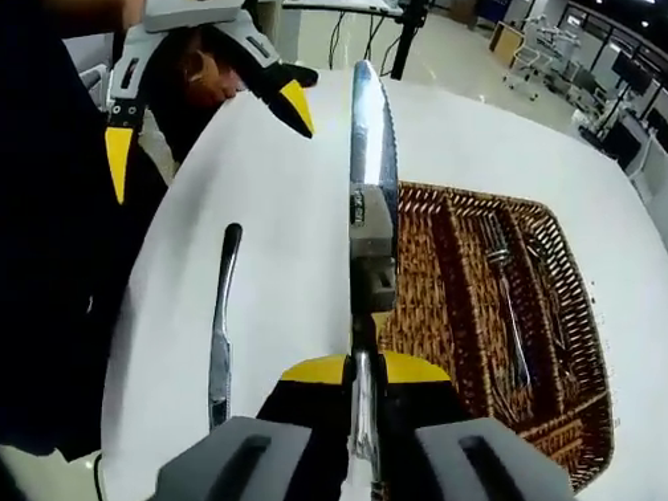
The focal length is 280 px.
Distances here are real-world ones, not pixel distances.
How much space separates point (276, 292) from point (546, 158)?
1.933 feet

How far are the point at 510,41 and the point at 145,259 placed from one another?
4993mm

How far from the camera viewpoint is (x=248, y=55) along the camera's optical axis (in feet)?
0.55

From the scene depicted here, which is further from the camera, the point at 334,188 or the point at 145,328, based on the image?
the point at 334,188

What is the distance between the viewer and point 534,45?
2285 mm

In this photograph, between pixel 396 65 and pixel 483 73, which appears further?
pixel 483 73

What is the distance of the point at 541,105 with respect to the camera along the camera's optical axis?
2561 mm

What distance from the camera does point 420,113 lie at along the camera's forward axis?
17.81 inches

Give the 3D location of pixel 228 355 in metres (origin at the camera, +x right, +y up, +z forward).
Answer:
(-0.093, -0.092, 0.220)

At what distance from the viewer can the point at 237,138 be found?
36.4 centimetres

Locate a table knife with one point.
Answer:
[370,159]

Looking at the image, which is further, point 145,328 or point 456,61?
point 456,61

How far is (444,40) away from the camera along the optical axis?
325.4cm

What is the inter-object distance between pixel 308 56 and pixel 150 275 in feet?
9.03

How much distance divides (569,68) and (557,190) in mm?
5257

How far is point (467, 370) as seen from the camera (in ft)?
0.68

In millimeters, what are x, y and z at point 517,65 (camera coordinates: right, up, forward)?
(2467, 2510, 2577)

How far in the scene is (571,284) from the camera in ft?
0.80

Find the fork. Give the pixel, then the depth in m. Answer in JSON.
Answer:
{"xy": [505, 290], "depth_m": 0.265}
